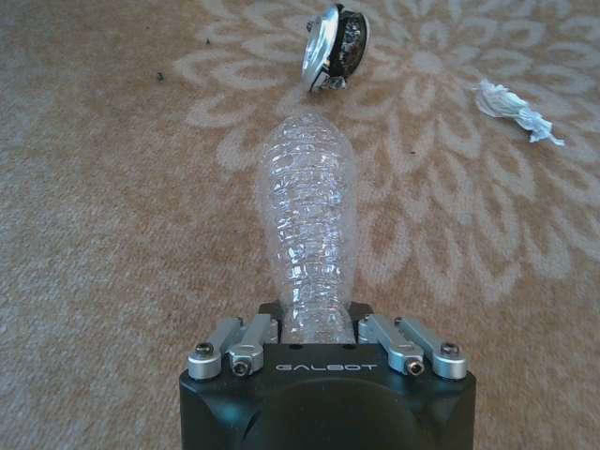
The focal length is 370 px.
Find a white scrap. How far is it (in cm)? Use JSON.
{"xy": [511, 107], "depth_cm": 31.6}
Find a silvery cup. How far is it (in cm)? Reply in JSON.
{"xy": [333, 42], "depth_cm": 26.8}
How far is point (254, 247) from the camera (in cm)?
25.3
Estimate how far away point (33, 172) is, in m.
0.26
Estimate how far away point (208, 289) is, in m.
0.24
